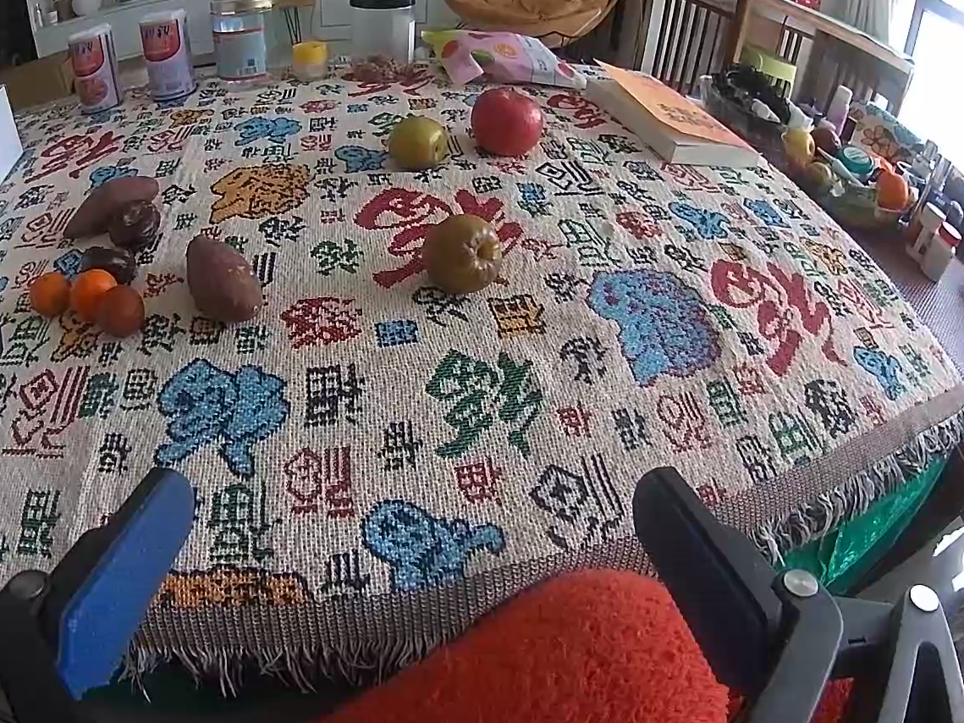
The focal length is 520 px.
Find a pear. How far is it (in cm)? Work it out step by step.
Position in the image: (464, 253)
Endpoints: (424, 270), (498, 239)
Size in the image = √((498 - 424)² + (270 - 239)²) = 80 px
Physical size ≈ 4.9 cm
Depth = focal length × physical size / size in the image = 520 × 4.9 / 80 = 31.9 cm
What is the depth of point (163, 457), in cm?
23.5
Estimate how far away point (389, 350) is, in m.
0.292
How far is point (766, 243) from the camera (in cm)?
39.2
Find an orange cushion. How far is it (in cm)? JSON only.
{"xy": [487, 704], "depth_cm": 13.2}
